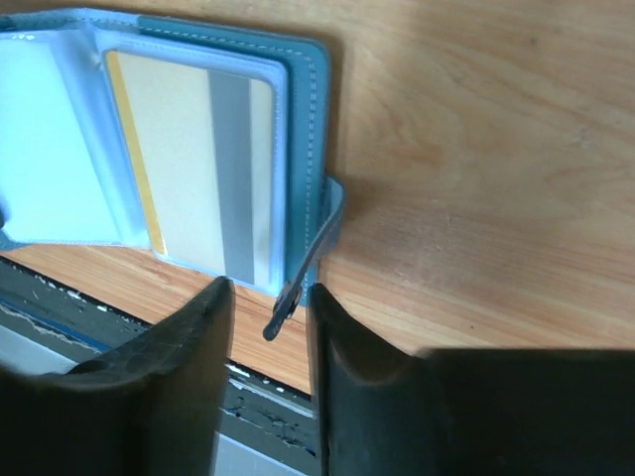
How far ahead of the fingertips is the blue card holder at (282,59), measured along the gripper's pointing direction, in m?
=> 0.024 metres
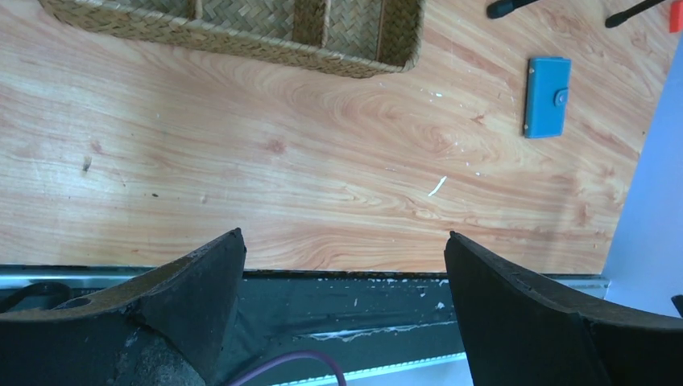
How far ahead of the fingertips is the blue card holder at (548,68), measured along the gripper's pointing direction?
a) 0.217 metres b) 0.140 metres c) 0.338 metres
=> c) 0.338 metres
